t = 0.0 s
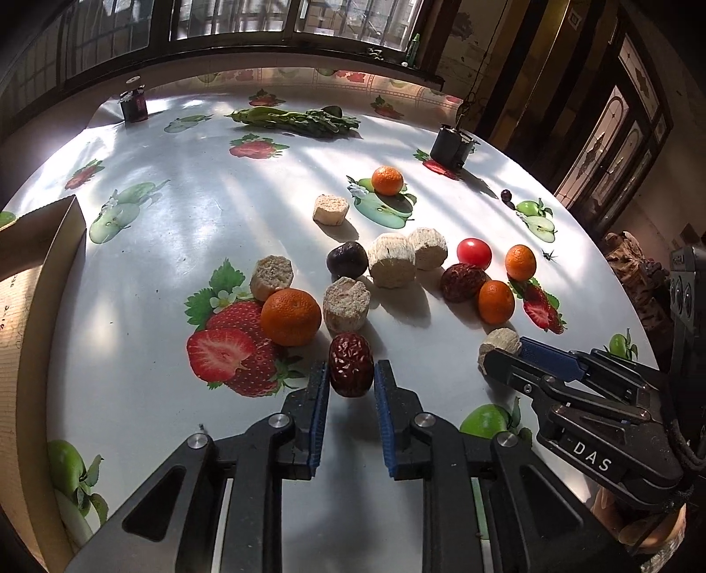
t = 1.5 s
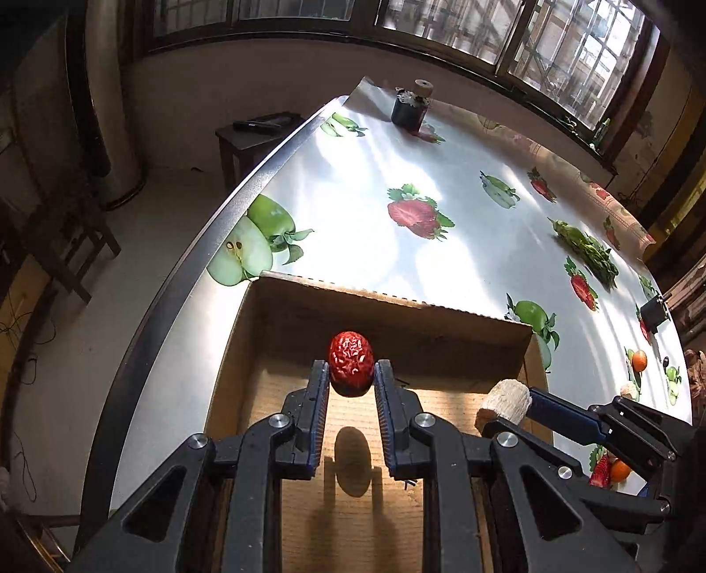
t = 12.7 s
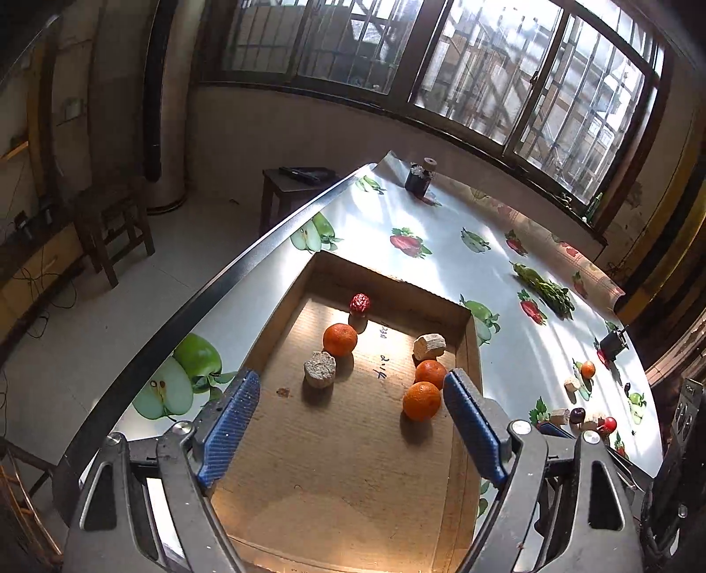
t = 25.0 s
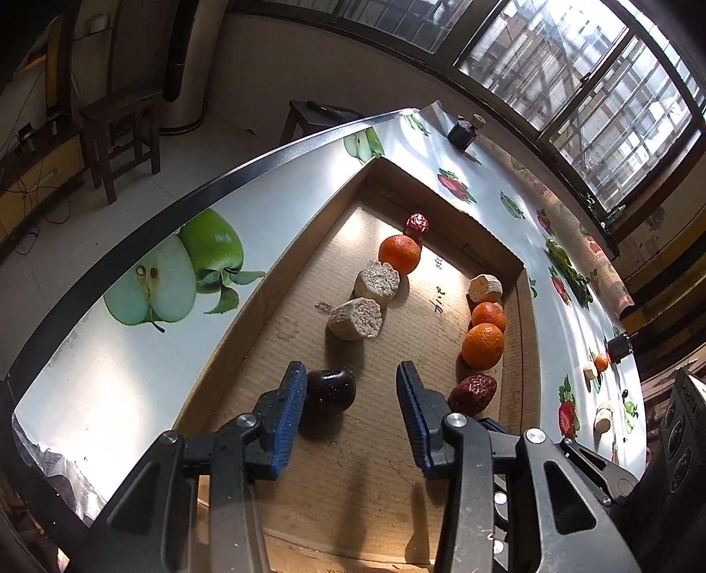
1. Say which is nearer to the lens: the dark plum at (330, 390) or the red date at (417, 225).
The dark plum.
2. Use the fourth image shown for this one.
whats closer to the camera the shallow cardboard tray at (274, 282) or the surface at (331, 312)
The shallow cardboard tray at (274, 282).
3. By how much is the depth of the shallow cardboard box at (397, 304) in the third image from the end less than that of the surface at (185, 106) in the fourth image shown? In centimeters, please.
92.9cm.
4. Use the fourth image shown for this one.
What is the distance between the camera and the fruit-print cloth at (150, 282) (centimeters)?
11.6cm.
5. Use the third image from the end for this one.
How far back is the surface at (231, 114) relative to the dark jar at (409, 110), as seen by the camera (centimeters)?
64.4cm.
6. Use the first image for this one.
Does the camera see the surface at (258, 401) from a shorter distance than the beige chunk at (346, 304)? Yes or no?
Yes.
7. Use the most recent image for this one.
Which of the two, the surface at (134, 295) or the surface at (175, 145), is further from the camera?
The surface at (175, 145).
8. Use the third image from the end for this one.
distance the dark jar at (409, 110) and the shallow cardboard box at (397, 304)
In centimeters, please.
38.4cm.
